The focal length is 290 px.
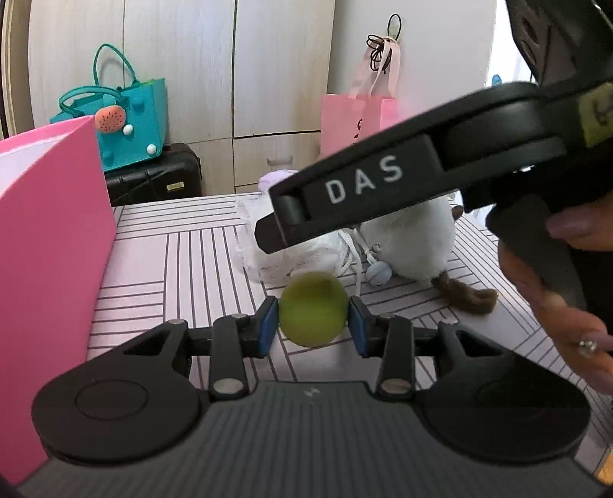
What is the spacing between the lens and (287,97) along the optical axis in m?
0.910

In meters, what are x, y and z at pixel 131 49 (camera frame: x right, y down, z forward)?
(-0.526, -0.554, 0.579)

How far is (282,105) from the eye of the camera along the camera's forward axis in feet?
3.028

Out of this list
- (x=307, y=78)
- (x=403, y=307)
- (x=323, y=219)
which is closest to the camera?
(x=323, y=219)

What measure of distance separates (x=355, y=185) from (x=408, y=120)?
0.073ft

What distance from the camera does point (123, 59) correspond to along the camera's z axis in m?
0.562

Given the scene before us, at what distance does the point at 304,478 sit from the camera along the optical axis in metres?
0.035

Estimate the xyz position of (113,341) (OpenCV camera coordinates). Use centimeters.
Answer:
(-12.2, 6.5, 13.8)

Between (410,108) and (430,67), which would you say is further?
(410,108)

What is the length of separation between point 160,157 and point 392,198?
0.780 m

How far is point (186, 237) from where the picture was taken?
0.231m

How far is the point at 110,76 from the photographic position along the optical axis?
59.3cm

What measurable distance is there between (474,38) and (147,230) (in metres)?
0.615

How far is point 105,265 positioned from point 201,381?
13.0 centimetres

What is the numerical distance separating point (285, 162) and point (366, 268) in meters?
0.916

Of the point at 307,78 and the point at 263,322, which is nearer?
the point at 263,322

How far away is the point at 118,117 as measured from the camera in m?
0.524

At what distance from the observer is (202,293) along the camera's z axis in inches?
7.25

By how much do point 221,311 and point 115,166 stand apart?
2.207ft

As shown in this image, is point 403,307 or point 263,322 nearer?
point 263,322

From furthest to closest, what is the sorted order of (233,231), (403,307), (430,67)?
(430,67)
(233,231)
(403,307)

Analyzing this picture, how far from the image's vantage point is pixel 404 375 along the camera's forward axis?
6.4cm

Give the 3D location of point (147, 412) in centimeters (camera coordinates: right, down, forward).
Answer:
(-3.5, 3.8, 4.6)
